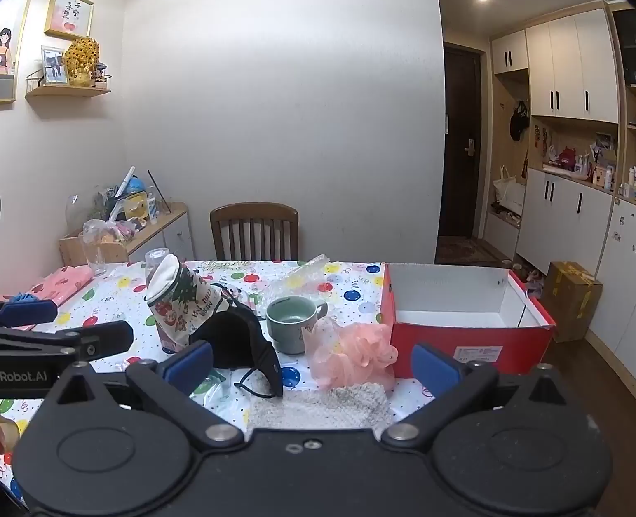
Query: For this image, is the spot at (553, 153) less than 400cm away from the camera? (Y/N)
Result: Y
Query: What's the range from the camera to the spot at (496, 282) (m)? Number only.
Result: 0.570
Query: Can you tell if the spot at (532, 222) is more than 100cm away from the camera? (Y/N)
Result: Y
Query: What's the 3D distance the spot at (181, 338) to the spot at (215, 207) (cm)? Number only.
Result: 111.1
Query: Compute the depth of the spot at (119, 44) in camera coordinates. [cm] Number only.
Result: 105.5
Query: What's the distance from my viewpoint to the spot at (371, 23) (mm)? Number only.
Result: 1124
